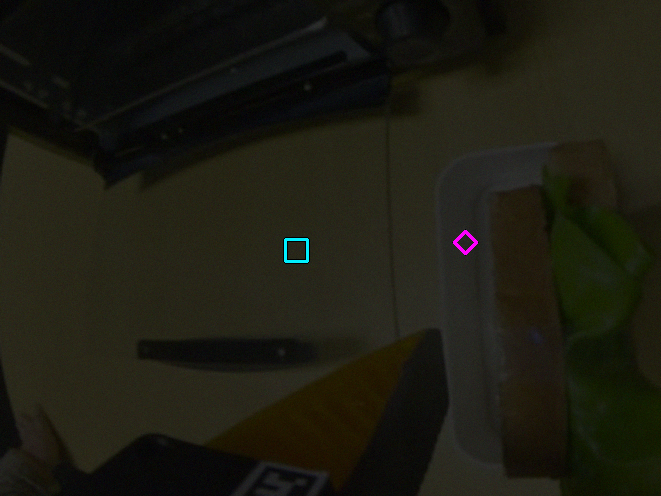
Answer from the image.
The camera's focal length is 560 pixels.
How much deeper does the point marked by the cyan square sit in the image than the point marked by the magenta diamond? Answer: 97 millimeters.
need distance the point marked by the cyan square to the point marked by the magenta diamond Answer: 129 millimeters.
